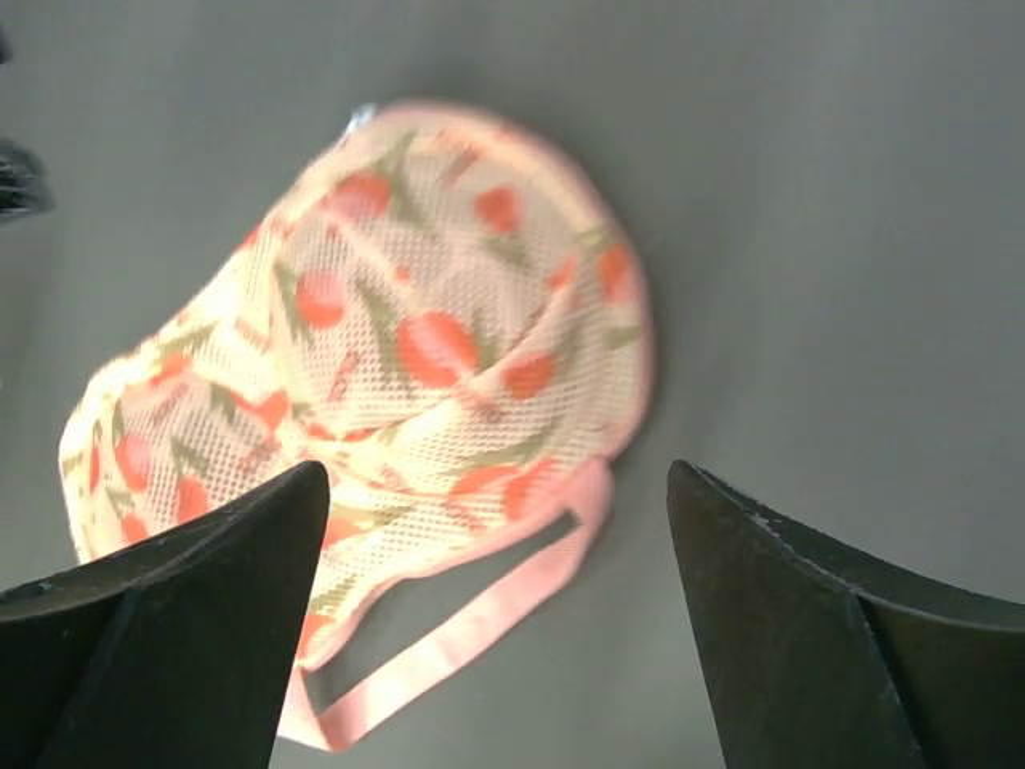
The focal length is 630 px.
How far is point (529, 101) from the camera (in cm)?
26.3
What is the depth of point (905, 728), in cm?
6.3
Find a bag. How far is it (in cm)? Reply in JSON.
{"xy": [428, 329], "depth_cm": 23.4}
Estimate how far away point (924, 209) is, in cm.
22.6
